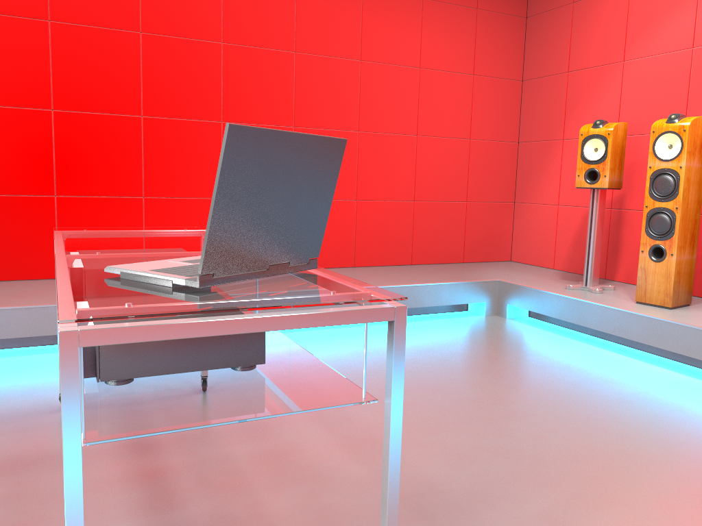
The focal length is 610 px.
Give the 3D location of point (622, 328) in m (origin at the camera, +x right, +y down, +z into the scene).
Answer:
(1.46, 0.35, 3.26)

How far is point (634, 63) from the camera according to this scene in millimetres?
4055

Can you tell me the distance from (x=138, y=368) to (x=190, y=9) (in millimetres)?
3234

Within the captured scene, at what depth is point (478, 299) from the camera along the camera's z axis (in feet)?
13.4

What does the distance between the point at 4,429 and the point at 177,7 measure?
8.96 feet

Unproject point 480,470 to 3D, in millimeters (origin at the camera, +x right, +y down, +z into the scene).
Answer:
(406, 652, 1910)

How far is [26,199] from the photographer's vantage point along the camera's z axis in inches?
140

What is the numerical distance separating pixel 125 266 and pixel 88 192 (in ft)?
9.13

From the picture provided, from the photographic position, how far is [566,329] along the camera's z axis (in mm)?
3852

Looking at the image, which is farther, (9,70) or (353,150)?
(353,150)

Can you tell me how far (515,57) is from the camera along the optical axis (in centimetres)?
495

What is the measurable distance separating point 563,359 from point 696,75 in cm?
197

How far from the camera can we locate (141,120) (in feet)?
12.4

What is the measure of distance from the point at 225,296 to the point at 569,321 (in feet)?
9.83

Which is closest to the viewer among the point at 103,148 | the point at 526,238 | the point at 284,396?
the point at 284,396

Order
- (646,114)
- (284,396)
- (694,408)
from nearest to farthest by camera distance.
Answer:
(284,396) < (694,408) < (646,114)

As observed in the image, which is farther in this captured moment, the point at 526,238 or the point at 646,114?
the point at 526,238

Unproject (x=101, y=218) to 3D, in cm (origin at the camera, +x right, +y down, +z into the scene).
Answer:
(-154, -27, 374)

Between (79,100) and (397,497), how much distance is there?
3.32 metres

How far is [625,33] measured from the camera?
411cm

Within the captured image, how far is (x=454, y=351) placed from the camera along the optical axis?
3.26 meters

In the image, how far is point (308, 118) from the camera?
4.25 meters

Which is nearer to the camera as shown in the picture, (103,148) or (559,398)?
(559,398)
